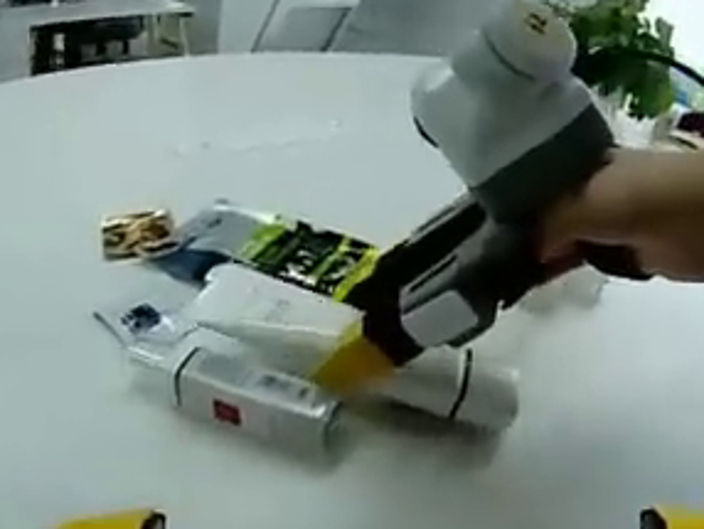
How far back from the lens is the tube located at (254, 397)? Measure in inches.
9.8in.
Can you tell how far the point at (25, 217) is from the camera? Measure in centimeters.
42.0cm.
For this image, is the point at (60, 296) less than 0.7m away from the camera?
Yes.
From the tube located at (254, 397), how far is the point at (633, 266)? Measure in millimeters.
192mm.
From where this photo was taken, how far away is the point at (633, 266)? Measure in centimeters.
21.4cm.
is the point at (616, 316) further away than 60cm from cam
No.
